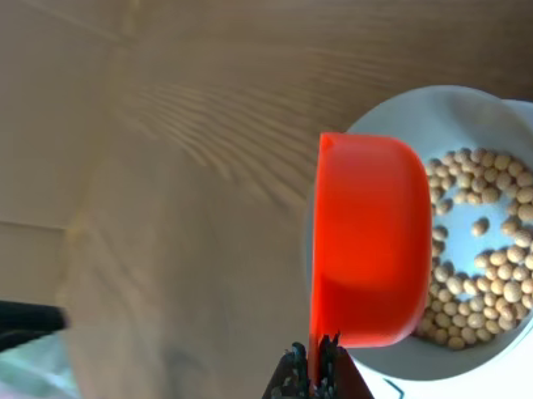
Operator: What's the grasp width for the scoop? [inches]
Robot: around 1.2 in
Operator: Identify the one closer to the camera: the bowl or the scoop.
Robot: the scoop
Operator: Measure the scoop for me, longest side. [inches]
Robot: around 2.1 in
